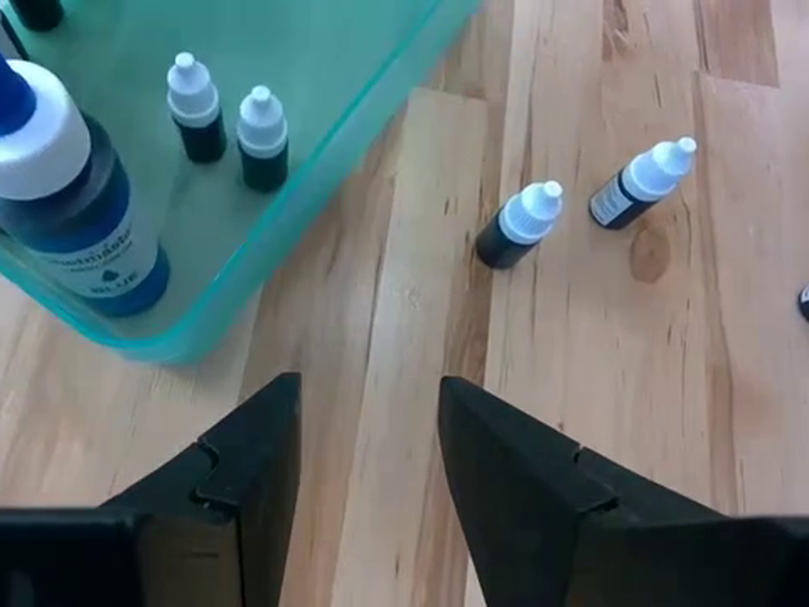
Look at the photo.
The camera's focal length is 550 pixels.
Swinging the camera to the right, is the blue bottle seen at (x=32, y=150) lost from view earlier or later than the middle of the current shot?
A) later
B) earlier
B
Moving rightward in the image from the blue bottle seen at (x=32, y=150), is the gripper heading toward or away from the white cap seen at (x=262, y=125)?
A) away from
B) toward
B
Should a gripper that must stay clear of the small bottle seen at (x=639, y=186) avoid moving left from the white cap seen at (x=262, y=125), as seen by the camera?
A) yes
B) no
B
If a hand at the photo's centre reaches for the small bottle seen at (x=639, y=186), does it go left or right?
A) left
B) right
B
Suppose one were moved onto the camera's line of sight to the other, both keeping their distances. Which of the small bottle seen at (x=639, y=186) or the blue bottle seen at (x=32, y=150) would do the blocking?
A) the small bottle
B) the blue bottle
B
